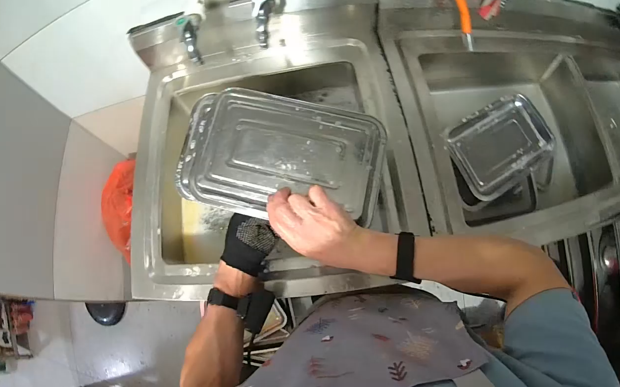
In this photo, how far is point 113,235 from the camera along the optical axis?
937mm

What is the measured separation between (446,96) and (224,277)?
0.735 metres

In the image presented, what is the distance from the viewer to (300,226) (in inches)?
15.84

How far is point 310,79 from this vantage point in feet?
2.248

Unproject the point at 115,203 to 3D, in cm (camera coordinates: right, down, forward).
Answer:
(-63.7, 4.6, 85.5)

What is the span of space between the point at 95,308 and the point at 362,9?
7.103 feet

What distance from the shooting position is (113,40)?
60.3 centimetres

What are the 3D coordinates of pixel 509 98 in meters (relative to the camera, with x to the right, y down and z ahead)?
(0.531, -0.240, 0.654)

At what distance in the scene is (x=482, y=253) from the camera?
321 millimetres

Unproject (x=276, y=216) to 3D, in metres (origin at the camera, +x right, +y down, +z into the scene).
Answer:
(-0.045, 0.031, 0.409)

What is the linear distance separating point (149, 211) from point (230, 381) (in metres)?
0.384

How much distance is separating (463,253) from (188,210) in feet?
1.968

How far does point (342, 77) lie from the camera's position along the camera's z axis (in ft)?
2.181

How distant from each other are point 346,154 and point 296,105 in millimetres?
115

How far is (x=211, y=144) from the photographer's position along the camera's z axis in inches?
18.00

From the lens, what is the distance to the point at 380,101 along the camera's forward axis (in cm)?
59.4

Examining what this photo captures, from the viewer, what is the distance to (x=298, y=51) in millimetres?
667

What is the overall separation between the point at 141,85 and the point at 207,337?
657 millimetres
